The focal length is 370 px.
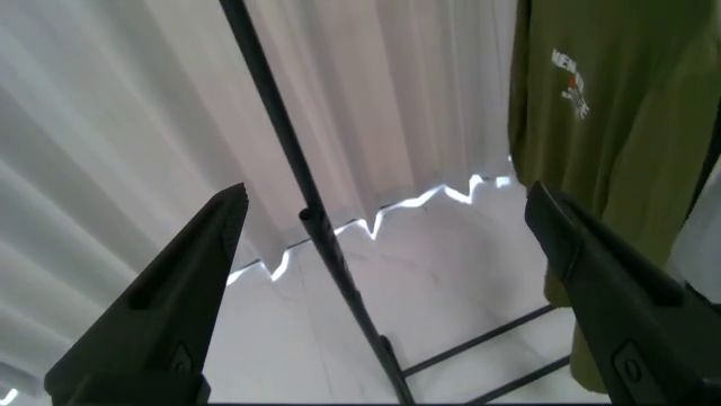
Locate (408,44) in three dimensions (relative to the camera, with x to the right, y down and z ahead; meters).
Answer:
(0.160, -0.486, 1.118)

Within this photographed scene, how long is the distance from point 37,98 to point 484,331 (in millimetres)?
1370

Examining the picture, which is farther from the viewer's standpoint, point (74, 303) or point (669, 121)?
point (74, 303)

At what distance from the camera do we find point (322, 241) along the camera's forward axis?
45.9 cm

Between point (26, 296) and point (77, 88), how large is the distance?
771 millimetres

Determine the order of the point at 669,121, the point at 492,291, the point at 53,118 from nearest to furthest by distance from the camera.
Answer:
the point at 669,121 < the point at 53,118 < the point at 492,291

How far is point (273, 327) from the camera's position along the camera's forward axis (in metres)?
1.299

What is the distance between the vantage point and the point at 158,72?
98.1cm

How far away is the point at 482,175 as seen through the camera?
149.3 centimetres

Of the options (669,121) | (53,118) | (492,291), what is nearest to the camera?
(669,121)

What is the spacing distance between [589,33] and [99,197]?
130.3 cm

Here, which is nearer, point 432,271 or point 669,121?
point 669,121

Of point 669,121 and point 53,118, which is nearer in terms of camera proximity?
point 669,121

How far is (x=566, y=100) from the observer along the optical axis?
0.496 meters

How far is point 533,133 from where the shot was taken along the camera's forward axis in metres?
0.609

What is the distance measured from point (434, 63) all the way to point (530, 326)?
86.0cm

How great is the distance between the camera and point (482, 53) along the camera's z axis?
1165 mm

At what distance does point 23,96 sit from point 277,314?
3.173ft

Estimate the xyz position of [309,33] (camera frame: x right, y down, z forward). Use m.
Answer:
(-0.133, -0.482, 1.034)

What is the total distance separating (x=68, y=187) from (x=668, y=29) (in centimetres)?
135.4

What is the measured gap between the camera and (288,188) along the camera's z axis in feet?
4.483

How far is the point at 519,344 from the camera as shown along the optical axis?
103.0cm

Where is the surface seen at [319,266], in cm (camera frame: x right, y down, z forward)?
(-14.5, 25.0, 144.5)
